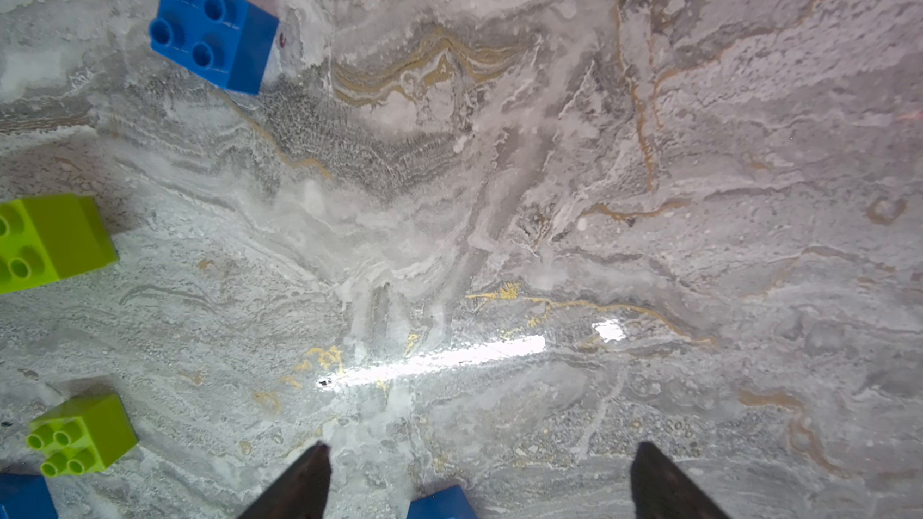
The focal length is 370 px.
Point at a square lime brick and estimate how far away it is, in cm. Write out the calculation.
Position in the image: (80, 434)
Edges: (64, 402), (98, 470)
Size in pixels = sqrt((98 - 64)^2 + (470 - 402)^2) = 76 px
True size ≈ 3.9 cm
Depth = focal length * true size / size in pixels = 370 * 3.9 / 76 = 19.0 cm
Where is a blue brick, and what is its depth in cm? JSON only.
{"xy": [211, 31], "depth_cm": 13.7}
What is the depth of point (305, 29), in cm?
15.3
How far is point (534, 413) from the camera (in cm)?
19.2
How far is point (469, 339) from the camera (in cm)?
18.4
